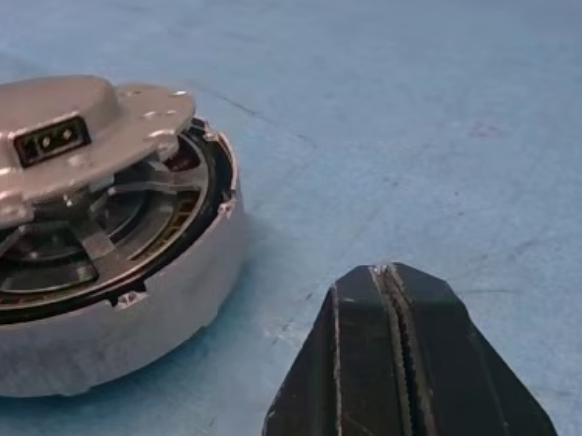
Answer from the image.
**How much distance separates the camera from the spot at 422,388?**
approximately 66 mm

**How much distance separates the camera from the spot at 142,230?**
approximately 154 mm

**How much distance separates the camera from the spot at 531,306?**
approximately 167 mm

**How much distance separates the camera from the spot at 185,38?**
approximately 308 mm

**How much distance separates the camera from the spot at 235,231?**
approximately 161 mm

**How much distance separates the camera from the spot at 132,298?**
approximately 136 mm

